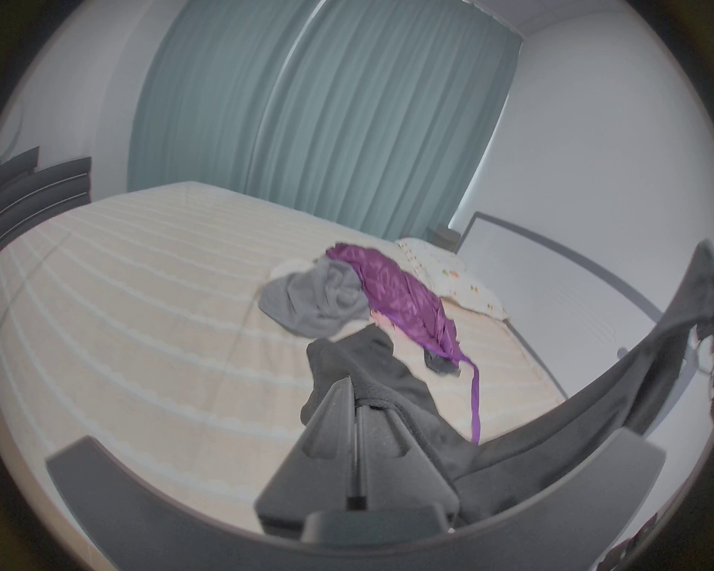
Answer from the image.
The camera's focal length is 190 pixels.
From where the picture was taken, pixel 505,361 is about 50.5 centimetres away.
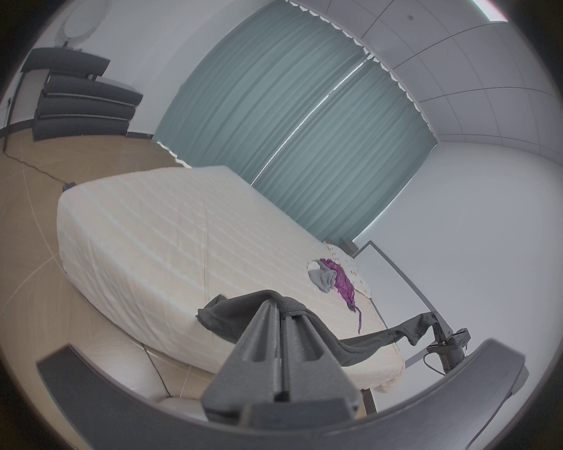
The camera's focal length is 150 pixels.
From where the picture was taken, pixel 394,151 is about 168.6 centimetres away.
